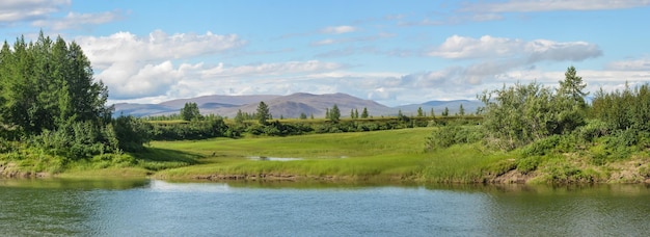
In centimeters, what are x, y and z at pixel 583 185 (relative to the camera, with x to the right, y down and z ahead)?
(2340, 607, 6438)

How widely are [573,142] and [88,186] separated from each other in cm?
4833

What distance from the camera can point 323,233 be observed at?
4397 centimetres

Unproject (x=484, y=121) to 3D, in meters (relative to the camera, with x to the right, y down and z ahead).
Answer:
(17.95, 0.29, 79.94)

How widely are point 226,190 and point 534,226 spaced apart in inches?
1163

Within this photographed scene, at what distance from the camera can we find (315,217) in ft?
162

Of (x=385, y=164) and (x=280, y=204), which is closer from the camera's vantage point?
(x=280, y=204)

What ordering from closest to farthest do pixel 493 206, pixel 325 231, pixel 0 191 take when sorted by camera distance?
pixel 325 231
pixel 493 206
pixel 0 191

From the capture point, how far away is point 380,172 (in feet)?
242

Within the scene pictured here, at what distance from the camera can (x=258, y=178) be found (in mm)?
75250

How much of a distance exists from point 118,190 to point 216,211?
17.7m

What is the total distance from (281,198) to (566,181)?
27245 millimetres

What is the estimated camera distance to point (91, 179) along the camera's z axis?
78750mm

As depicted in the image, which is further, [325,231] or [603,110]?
[603,110]

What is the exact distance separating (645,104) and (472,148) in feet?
60.2

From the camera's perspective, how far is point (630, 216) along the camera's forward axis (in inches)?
1874

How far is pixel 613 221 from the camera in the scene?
45875 millimetres

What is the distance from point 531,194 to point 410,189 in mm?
10487

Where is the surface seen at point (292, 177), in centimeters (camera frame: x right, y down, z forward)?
(-345, 619, 7494)

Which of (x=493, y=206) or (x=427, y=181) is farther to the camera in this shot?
(x=427, y=181)

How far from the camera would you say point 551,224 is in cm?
4609

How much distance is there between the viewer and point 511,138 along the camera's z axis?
251 feet

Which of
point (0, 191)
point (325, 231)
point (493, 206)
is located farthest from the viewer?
point (0, 191)
